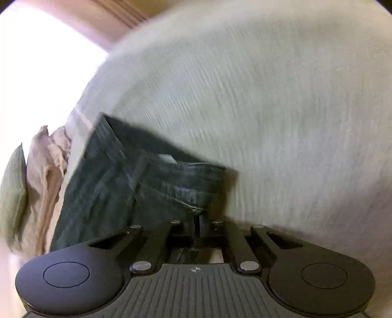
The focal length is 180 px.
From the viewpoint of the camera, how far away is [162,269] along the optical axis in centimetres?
6.0

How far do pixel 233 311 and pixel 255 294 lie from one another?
1.1 centimetres

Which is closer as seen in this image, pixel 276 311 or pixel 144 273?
pixel 276 311

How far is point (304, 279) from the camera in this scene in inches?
1.79

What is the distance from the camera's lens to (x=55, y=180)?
0.559m

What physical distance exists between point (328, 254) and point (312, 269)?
0.014 m

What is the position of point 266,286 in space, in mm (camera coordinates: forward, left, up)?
(48, -26, -41)

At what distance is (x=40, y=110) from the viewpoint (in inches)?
43.00

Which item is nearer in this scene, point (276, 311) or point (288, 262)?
point (276, 311)

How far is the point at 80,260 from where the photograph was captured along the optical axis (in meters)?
0.055

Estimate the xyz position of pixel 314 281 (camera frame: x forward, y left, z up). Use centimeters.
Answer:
(4.3, -4.4, -4.1)

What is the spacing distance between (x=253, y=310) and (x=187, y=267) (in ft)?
0.097

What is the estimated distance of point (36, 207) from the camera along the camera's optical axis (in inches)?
21.24

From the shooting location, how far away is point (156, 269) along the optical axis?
6.0 centimetres

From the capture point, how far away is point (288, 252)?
63 millimetres

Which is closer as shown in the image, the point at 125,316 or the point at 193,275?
the point at 125,316
